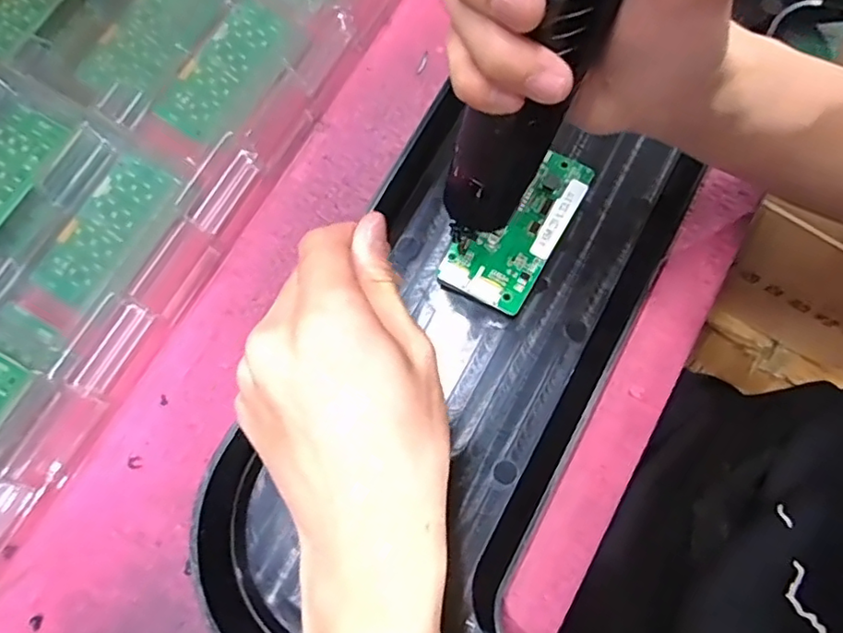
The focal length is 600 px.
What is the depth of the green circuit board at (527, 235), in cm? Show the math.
Endpoints: (554, 151), (471, 298)
Actual span ≈ 9.1 cm
Span in pixels = √((554 - 471)² + (298 - 151)²) = 169 px
Distance = focal length × actual span / span in pixels = 600 × 9.1 / 169 = 32.3 cm
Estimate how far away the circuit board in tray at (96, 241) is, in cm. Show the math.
Endpoints: (155, 165), (54, 296)
Actual span ≈ 9.2 cm
Span in pixels = √((155 - 54)² + (296 - 165)²) = 165 px
Distance = focal length × actual span / span in pixels = 600 × 9.2 / 165 = 33.5 cm
